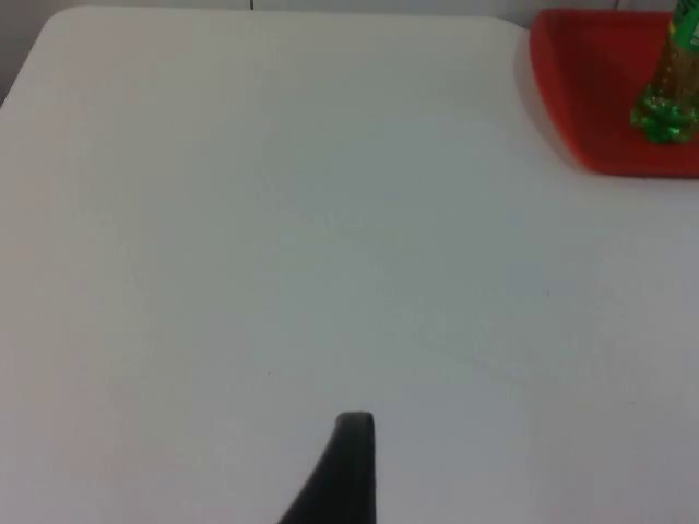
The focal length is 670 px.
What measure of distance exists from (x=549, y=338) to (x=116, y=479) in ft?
0.984

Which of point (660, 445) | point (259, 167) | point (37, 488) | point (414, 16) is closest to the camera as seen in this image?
point (37, 488)

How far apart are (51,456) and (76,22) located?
50.5 cm

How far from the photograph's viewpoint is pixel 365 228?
54.1 centimetres

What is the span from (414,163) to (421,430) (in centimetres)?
25.9

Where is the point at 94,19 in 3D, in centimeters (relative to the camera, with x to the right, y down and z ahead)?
(-27.9, -27.5, 72.7)

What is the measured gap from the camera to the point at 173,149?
23.42 inches

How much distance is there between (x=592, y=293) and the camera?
0.505m

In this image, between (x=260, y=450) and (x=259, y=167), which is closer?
(x=260, y=450)

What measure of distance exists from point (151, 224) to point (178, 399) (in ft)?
0.535

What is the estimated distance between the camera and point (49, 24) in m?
0.719

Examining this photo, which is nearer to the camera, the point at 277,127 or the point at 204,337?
the point at 204,337

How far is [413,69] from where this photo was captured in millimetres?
687

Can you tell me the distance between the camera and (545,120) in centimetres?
63.8

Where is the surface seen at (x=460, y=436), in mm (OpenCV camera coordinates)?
(68, 103, 426)

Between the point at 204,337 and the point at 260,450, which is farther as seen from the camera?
the point at 204,337

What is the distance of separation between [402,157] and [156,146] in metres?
0.218

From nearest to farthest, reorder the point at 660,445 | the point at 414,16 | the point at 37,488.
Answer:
the point at 37,488
the point at 660,445
the point at 414,16

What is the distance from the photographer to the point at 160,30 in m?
0.717

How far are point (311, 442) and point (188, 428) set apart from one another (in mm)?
78

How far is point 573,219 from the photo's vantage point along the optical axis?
0.554m

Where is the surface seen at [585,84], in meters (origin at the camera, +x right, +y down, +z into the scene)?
(0.231, -0.189, 0.673)

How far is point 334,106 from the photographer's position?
64.4 centimetres
